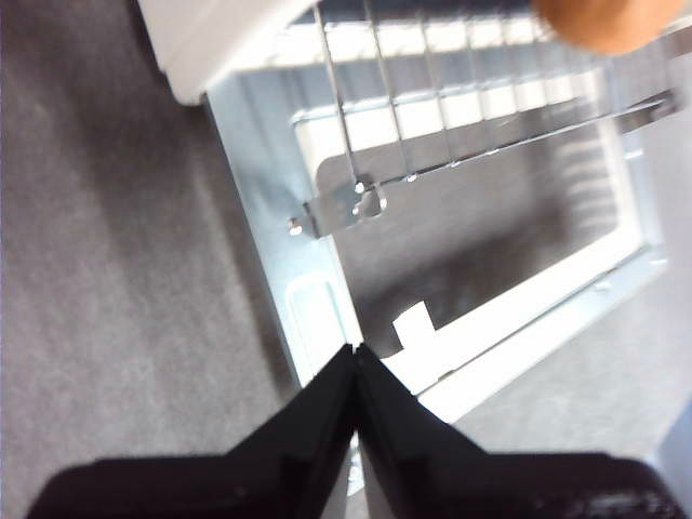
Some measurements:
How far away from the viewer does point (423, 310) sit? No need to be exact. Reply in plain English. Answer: The camera sees point (423, 310) at a depth of 27 centimetres.
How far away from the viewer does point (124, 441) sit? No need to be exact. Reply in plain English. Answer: The camera sees point (124, 441) at a depth of 19 centimetres.
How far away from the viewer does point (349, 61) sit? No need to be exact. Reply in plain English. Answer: The camera sees point (349, 61) at a depth of 20 centimetres.
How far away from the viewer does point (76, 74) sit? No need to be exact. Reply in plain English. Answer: The camera sees point (76, 74) at a depth of 18 centimetres.
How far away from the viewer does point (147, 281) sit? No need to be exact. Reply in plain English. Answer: The camera sees point (147, 281) at a depth of 19 centimetres.
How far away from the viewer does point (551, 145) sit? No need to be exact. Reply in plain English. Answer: The camera sees point (551, 145) at a depth of 35 centimetres.
